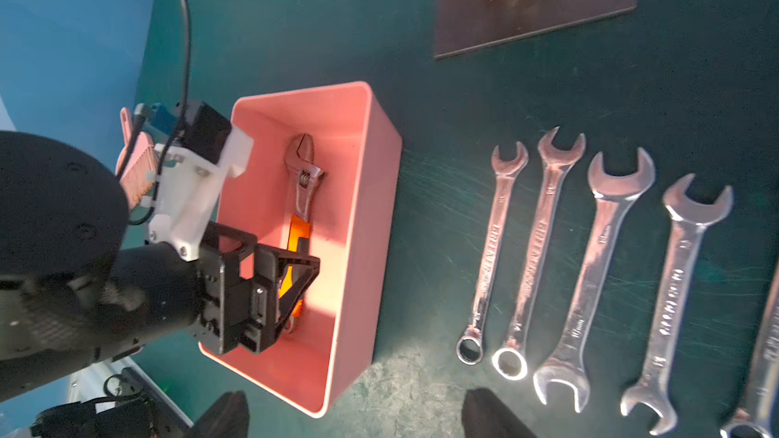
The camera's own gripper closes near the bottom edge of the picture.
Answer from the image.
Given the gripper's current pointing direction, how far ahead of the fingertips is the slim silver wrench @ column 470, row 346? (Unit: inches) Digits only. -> 5.1
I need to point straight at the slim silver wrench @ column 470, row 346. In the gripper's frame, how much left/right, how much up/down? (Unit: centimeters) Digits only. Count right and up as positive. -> 9.5, -9.3
